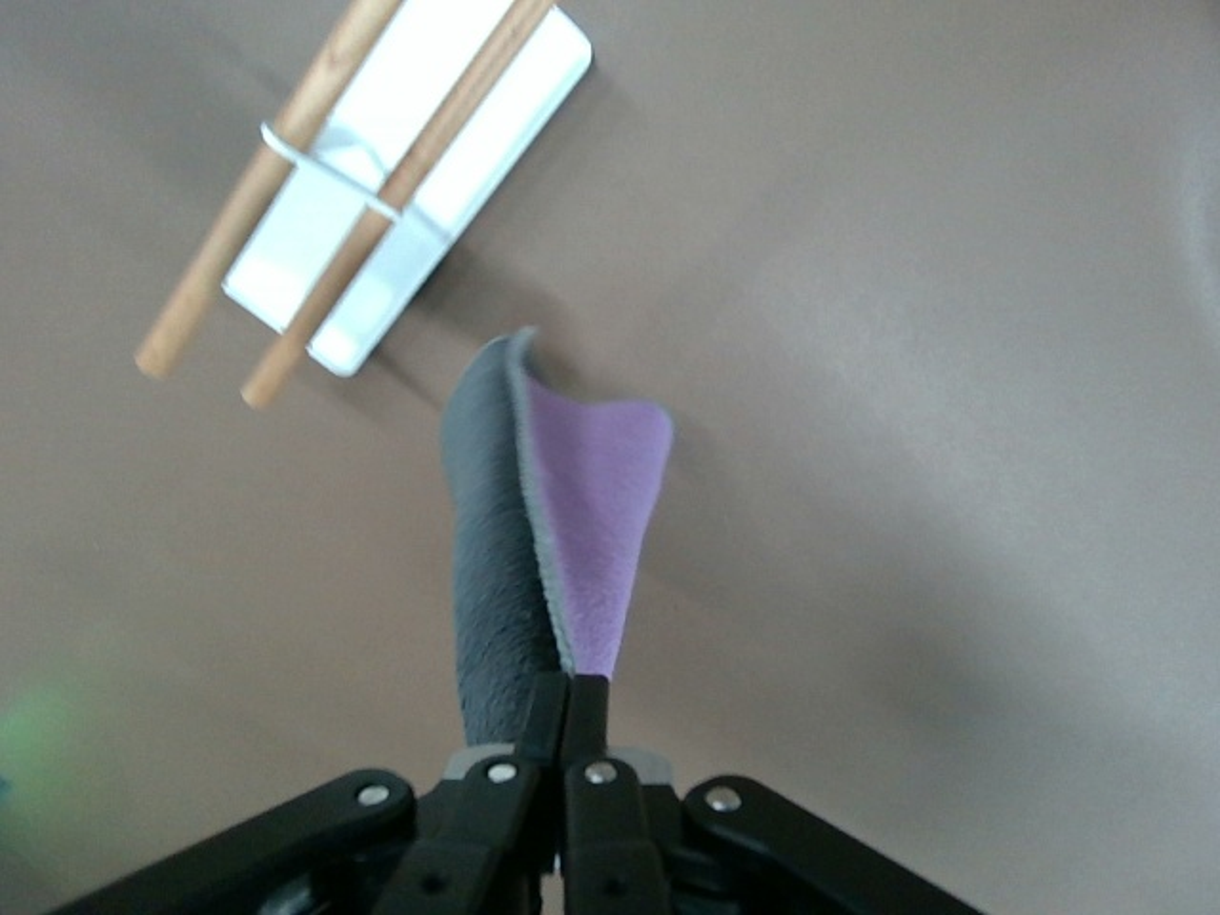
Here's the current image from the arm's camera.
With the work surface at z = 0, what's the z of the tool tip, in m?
The tips are 0.331 m up.
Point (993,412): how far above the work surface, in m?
Its height is 0.000 m.
